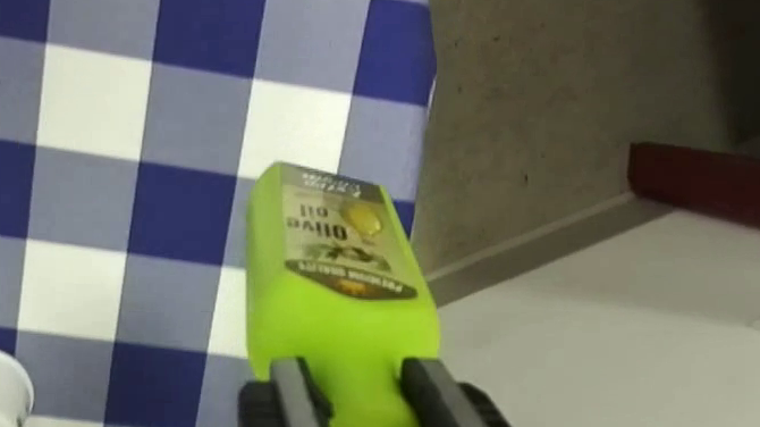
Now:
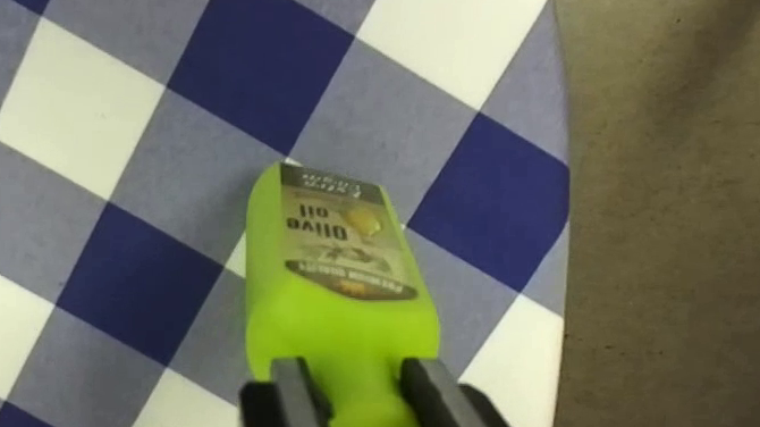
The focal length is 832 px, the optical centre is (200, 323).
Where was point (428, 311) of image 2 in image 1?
moved
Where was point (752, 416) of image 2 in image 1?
[651, 50]
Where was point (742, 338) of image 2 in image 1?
out of view
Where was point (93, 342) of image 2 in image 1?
out of view
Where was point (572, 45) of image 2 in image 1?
out of view
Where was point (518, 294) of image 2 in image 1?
out of view
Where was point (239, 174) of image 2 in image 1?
out of view
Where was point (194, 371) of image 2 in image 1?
out of view
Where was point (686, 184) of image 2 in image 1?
out of view
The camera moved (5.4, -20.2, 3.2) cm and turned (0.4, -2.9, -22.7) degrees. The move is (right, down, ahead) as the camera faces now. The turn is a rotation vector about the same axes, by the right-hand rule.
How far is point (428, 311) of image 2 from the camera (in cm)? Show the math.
Match in image 1: it moved, so can't triangulate
Estimated depth: about 17.4 cm
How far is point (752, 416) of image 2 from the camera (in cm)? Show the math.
Match in image 1: (651, 50)
Lens distortion: small
Without the rotation = (651, 50) rotated by (-0.4, 2.9, 22.7) degrees = (778, 257)
Shift in y = 257 - 416 = -159 px
Pixels from centre = 257 - 323 = -66 px
Depth = (focal length * move down - pixels from centre * move ahead) / shift = (832 * (-20.2) - (-66) * 3.2) / (-159) = (-16806.4 - (-211.2)) / (-159) = -16595.2 / (-159) = 104.4 cm
